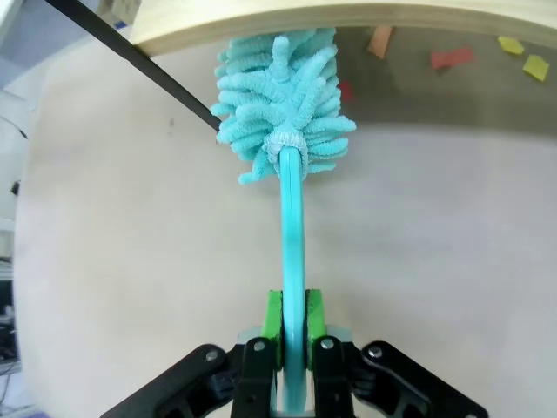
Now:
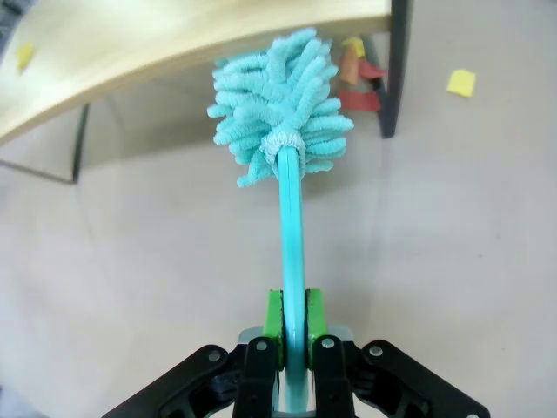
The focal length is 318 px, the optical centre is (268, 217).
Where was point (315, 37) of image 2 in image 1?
moved
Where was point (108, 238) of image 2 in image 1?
hidden
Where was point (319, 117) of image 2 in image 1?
moved
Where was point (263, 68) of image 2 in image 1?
moved
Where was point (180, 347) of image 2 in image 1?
hidden
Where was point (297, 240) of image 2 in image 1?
moved
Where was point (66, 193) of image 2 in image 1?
[186, 157]
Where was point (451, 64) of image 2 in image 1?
out of view
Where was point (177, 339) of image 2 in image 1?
hidden
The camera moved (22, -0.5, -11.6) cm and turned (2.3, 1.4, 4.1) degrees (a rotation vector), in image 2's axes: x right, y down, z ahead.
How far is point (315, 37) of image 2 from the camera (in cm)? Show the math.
Same point in image 1: it moved, so can't triangulate
Depth ≈ 14.1 cm
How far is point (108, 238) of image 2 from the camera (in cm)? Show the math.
Same point in image 1: hidden, so can't triangulate
Depth ≈ 37.4 cm
